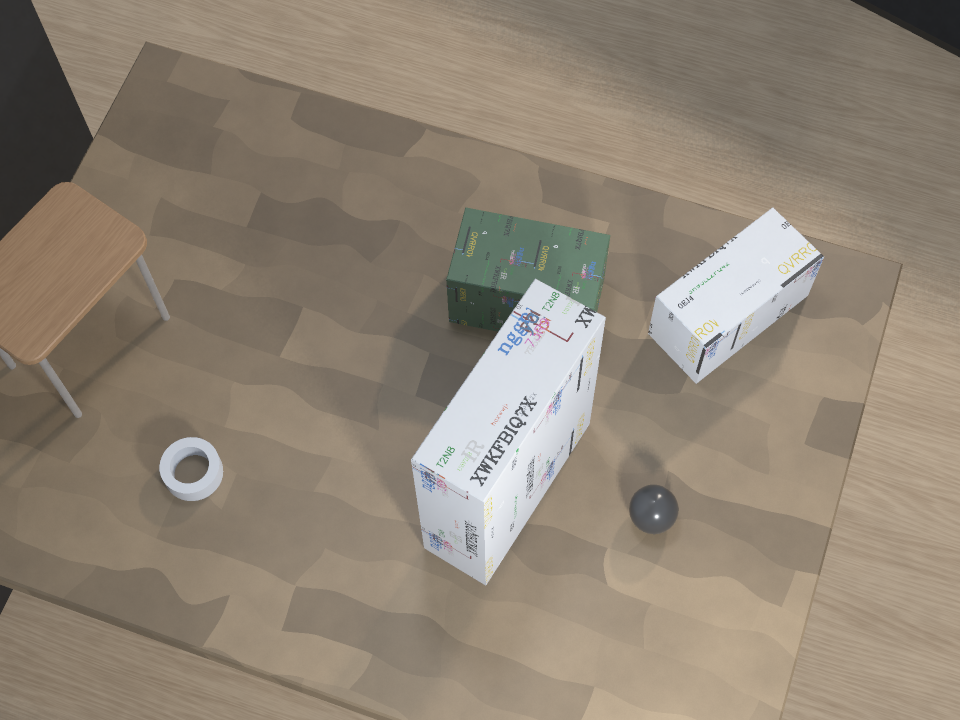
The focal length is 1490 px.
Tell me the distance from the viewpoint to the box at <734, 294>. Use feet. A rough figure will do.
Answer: 4 feet
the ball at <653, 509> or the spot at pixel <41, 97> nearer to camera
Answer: the ball at <653, 509>
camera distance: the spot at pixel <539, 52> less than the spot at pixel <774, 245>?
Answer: no
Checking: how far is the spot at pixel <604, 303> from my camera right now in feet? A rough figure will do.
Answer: 4 feet
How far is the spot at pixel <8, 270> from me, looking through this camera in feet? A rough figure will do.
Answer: 4 feet
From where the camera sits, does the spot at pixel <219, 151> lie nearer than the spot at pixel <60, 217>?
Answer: no
